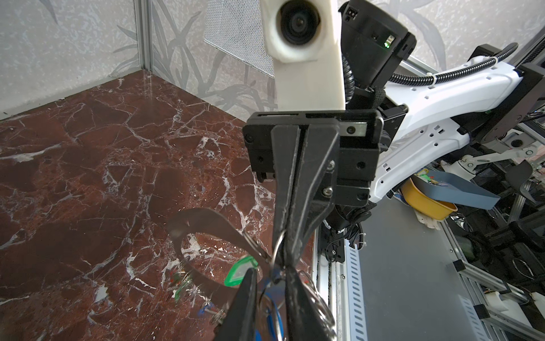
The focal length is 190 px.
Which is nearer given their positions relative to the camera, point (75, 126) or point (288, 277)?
point (288, 277)

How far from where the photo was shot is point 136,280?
12.06 inches

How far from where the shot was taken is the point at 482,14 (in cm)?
46.2

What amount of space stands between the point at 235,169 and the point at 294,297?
0.480m

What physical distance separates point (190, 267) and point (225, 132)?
0.399 metres

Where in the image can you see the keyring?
[212, 222]

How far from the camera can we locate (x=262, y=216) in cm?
47.2

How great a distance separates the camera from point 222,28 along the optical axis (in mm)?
561

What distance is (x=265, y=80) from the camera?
0.671m

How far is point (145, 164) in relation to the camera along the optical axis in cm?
44.4

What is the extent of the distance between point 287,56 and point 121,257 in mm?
387

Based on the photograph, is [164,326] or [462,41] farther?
[462,41]

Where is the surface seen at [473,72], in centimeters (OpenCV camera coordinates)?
(29.5, -13.2, 27.8)

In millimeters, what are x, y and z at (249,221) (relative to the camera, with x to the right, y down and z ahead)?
(-51, 114, 450)

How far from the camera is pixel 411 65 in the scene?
20.86 inches

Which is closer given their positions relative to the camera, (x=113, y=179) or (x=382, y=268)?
(x=113, y=179)

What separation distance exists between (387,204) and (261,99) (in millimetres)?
590

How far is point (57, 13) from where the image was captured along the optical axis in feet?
1.443

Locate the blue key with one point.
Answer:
(274,325)
